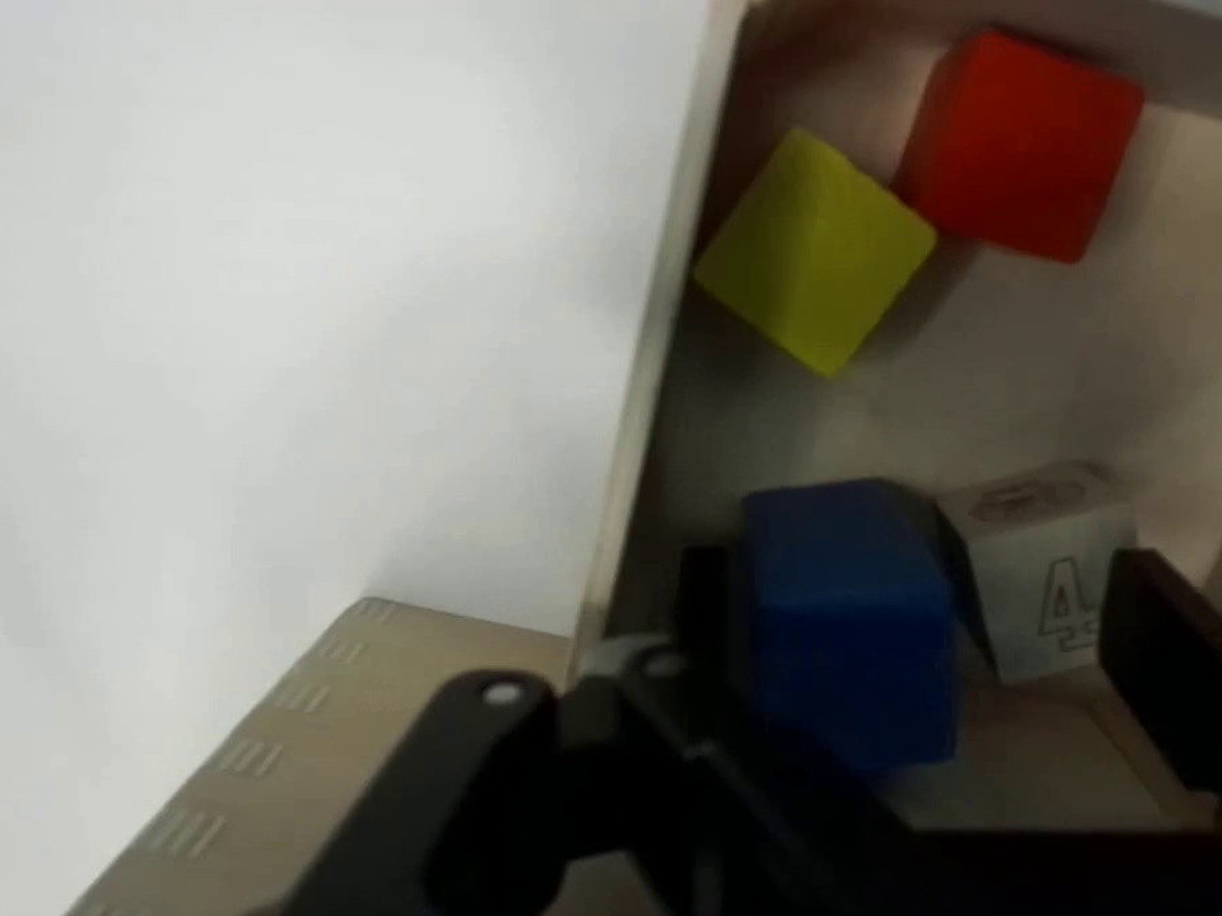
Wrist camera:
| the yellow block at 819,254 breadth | 31 millimeters |
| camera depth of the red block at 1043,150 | 159 millimeters |
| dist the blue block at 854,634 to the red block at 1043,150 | 83 millimeters |
